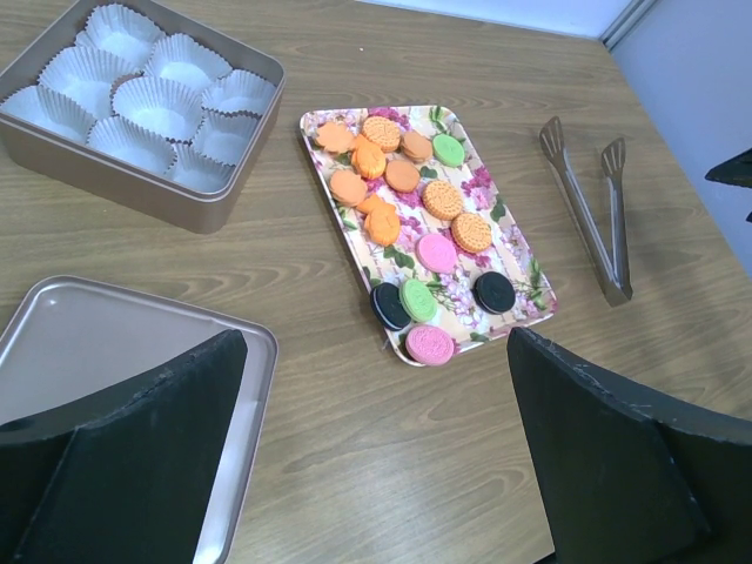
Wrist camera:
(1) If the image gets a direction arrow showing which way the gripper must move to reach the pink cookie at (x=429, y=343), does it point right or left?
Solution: Right.
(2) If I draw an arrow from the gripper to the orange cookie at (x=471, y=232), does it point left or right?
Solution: Right.
